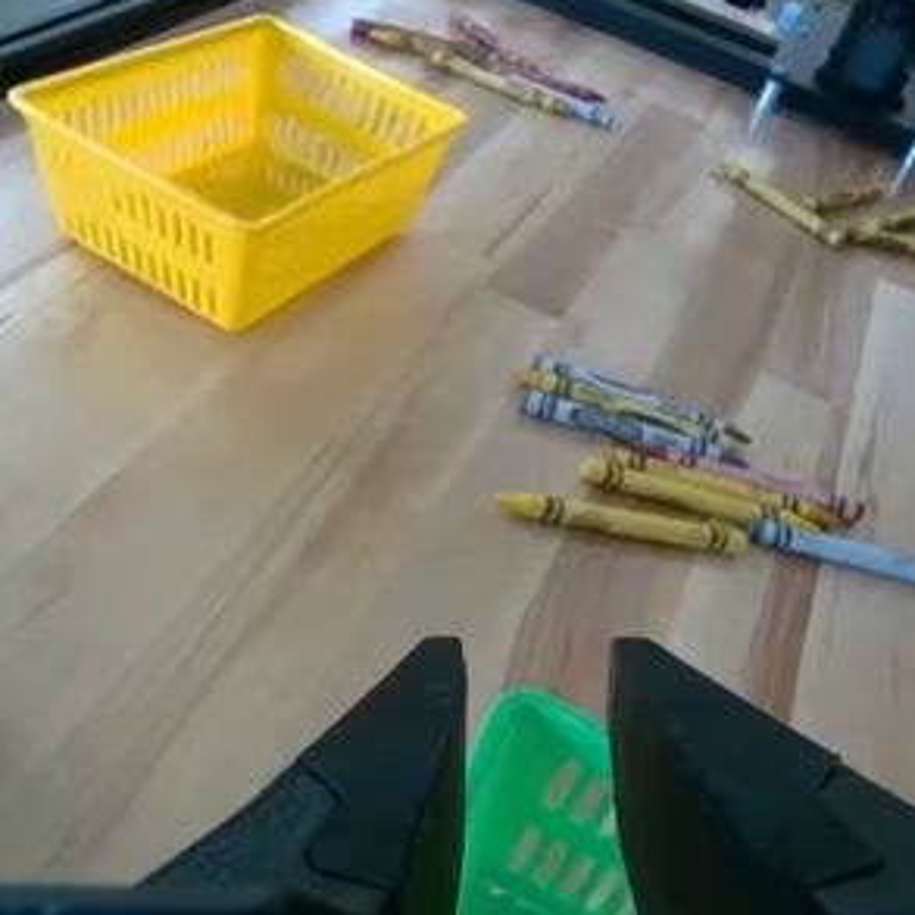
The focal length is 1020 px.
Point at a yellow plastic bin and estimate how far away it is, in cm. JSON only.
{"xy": [238, 151], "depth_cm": 46.7}
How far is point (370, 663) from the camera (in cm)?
29.3
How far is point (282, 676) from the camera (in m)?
0.283
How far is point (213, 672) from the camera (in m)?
0.279
